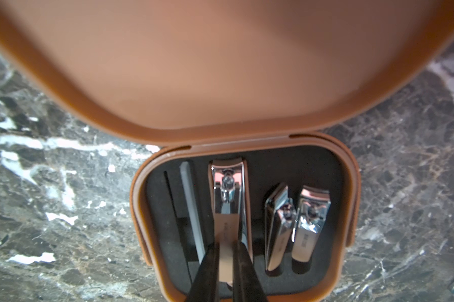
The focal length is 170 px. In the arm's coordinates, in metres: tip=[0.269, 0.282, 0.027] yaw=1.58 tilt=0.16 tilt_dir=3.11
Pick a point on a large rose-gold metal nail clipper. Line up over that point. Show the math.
Large rose-gold metal nail clipper: at (230, 209)
Going straight down, the gripper lands at: (225, 251)
Offset right in the picture: about 0.002 m
Offset up in the picture: about 0.028 m
Picture right, in the arm's axes = (cos(yaw), sin(yaw)) = (cos(1.58), sin(1.58)) = (-0.009, 1.000)
Picture up, in the arm's axes = (-sin(yaw), cos(yaw)) = (-1.000, -0.009)
Move = offset right * picture right + offset up * picture up = 0.002 * (-0.009, 1.000) + 0.028 * (-1.000, -0.009) = (-0.028, 0.002) m
New position = tip + move = (0.269, 0.282) + (-0.028, 0.002) = (0.241, 0.284) m
Length of the move = sqrt((-0.028)^2 + 0.002^2) = 0.028 m
Lined up to begin with (within 0.02 m)? 0.028 >= 0.02, so no
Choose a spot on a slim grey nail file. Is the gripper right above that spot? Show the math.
Slim grey nail file: at (191, 209)
Going straight down, the gripper lands at: (225, 251)
Offset right in the picture: about -0.018 m
Offset up in the picture: about 0.026 m
Picture right, in the arm's axes = (cos(yaw), sin(yaw)) = (cos(1.58), sin(1.58)) = (-0.009, 1.000)
Picture up, in the arm's axes = (-sin(yaw), cos(yaw)) = (-1.000, -0.009)
Move = offset right * picture right + offset up * picture up = -0.018 * (-0.009, 1.000) + 0.026 * (-1.000, -0.009) = (-0.026, -0.018) m
New position = tip + move = (0.269, 0.282) + (-0.026, -0.018) = (0.243, 0.264) m
Length of the move = sqrt((-0.026)^2 + (-0.018)^2) = 0.032 m
Lined up (within 0.02 m)? 0.032 >= 0.02, so no
